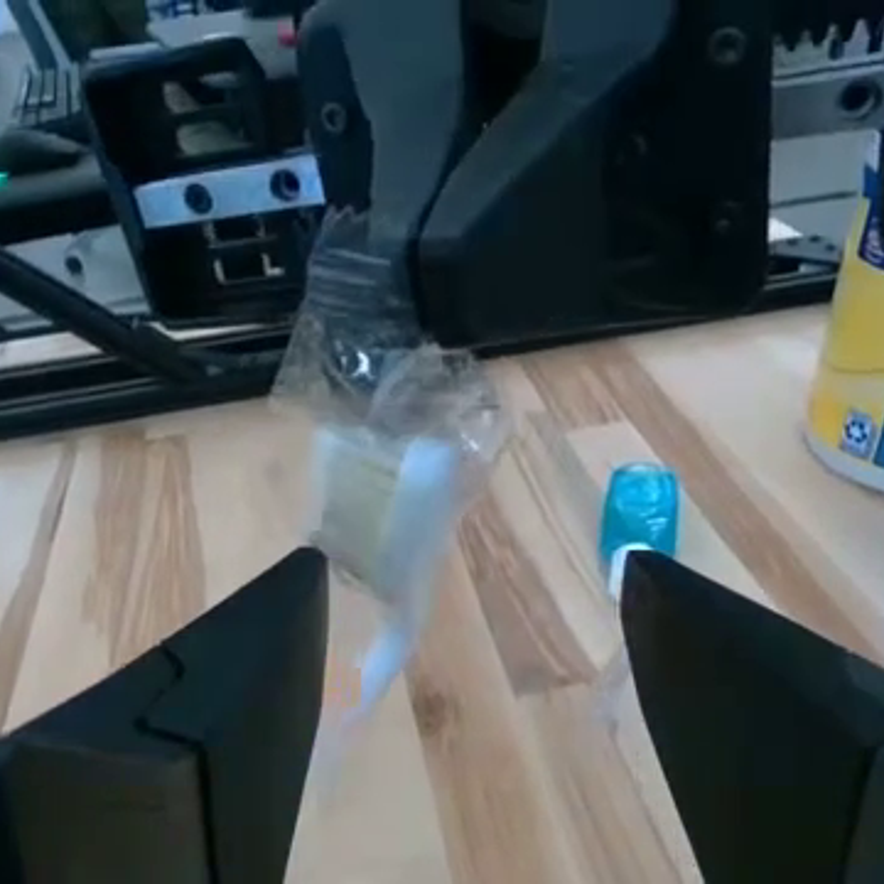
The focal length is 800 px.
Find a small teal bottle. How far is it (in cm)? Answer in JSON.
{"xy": [642, 487], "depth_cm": 41.5}
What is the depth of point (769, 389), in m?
0.523
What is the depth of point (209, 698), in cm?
6.6
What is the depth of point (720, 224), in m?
0.127
